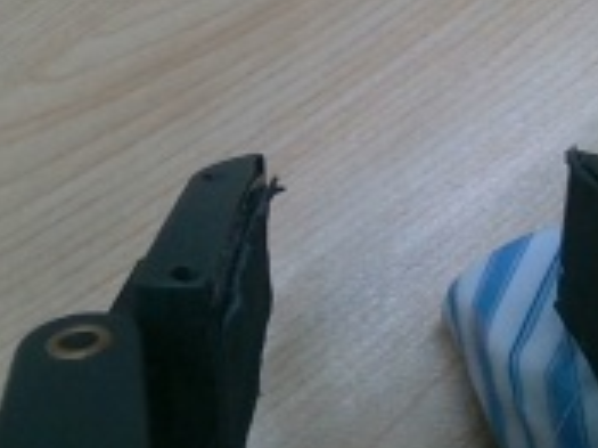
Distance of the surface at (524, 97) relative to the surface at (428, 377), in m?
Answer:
I'd say 0.06 m.
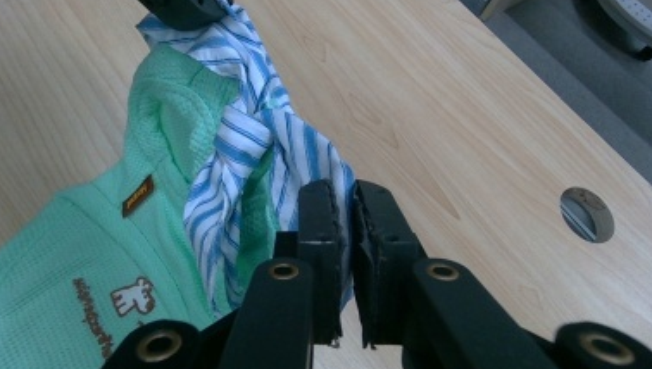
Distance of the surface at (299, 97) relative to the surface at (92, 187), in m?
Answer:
I'd say 0.16 m.
